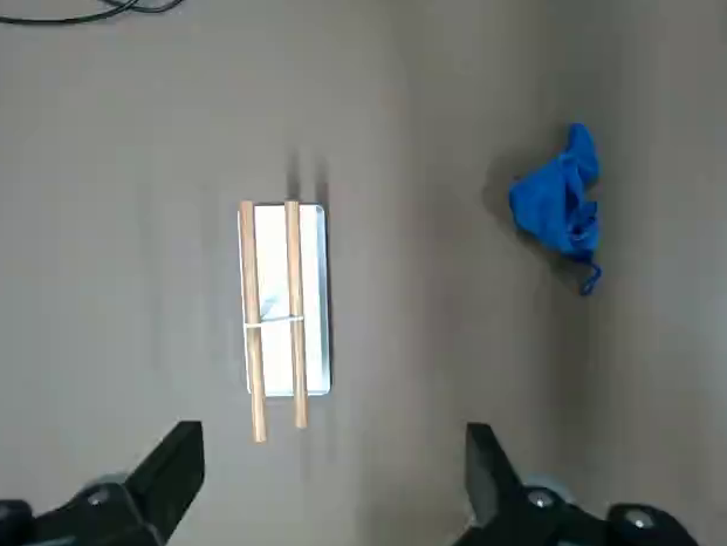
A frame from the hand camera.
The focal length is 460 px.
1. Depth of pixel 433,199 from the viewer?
Roughly 22.3 in.
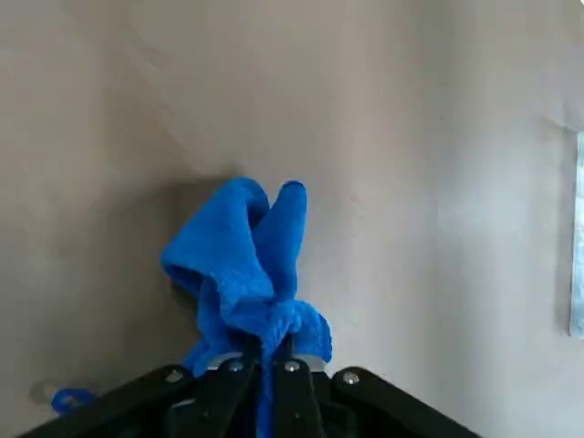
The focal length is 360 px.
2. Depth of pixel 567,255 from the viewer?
Roughly 21.3 in.
